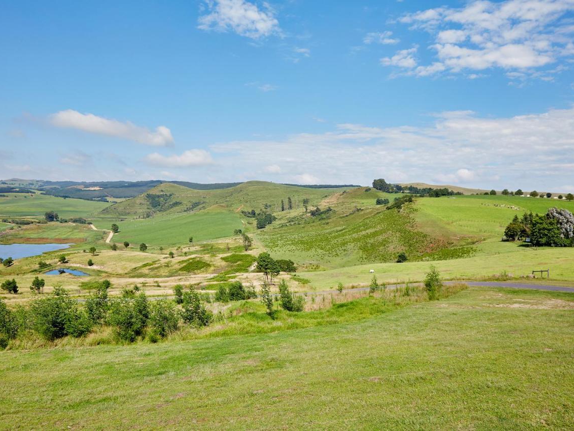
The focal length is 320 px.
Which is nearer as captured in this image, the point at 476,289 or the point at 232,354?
the point at 232,354

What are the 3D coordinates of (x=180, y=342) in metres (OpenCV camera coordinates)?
(-7.39, 8.90, 22.56)

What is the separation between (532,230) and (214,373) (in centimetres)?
8804

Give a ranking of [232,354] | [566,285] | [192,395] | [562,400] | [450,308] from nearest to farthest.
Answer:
[562,400] → [192,395] → [232,354] → [450,308] → [566,285]

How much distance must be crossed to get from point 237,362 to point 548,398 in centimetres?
1345

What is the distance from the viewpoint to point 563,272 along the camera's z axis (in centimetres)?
4536

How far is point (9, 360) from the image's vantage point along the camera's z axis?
1785 cm

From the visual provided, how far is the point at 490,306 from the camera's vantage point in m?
27.5

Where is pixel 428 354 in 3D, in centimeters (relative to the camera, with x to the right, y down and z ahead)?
(707, 695, 1572)

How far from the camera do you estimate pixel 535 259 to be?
56.5 metres

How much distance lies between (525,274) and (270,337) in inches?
1721

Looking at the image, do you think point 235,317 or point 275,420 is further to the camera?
point 235,317

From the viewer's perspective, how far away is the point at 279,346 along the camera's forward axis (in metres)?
19.9

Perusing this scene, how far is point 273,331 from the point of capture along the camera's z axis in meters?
25.4

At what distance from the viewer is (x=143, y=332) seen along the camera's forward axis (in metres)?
24.7

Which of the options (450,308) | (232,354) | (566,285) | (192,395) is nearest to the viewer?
(192,395)

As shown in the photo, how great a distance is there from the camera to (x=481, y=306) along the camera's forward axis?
1091 inches

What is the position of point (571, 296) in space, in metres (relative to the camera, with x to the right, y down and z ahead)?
(26.74, 7.68, 29.29)

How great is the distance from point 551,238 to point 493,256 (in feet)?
63.9

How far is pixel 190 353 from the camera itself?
19245mm

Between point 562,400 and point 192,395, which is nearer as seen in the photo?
point 562,400

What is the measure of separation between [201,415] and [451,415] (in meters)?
8.33

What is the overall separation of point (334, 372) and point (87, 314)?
21.2 metres
